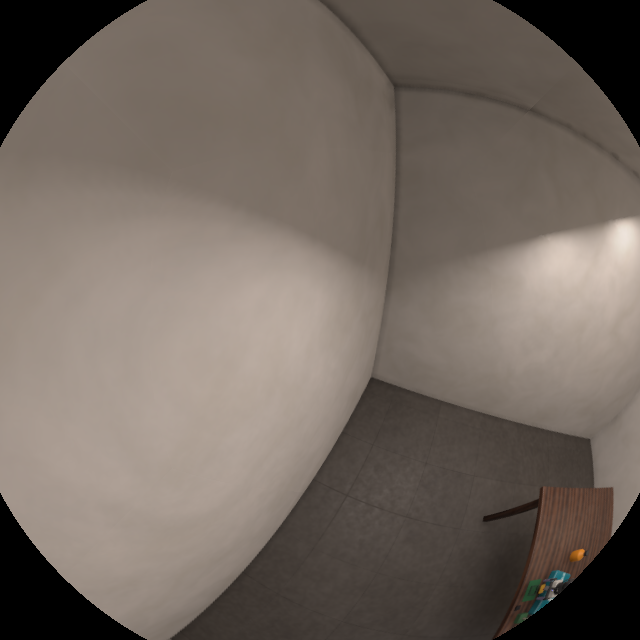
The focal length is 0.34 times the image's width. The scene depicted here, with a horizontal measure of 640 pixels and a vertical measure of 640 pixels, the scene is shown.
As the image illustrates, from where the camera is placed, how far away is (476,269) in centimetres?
114.3

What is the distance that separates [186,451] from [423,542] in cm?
177.7

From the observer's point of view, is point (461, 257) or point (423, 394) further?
point (423, 394)

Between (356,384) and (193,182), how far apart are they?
63.38 inches

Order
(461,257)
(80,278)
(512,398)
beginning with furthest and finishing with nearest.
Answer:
1. (512,398)
2. (461,257)
3. (80,278)

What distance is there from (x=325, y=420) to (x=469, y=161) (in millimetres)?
1709

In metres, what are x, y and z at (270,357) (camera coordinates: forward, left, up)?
(0.516, 0.120, -0.091)

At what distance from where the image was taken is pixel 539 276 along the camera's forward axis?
886 millimetres

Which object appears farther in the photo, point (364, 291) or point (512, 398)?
point (512, 398)

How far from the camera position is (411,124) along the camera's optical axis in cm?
84.1

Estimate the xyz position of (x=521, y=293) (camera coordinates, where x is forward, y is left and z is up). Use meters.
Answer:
(1.019, -1.346, 0.177)

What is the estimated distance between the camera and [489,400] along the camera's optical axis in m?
1.566

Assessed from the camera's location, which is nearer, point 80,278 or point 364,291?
point 80,278

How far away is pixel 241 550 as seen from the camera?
0.638 meters

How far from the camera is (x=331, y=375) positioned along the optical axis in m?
0.983

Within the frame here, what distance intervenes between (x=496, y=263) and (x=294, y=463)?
1.636 metres

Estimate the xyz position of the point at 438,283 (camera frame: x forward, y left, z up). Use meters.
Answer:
(1.346, -0.816, 0.251)

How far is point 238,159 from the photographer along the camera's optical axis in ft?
0.877

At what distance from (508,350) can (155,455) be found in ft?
6.649

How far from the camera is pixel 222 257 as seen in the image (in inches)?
12.46

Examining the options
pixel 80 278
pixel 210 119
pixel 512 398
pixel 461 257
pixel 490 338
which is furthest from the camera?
pixel 512 398

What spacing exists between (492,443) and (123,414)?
8.158ft

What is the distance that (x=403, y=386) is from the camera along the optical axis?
205.6cm
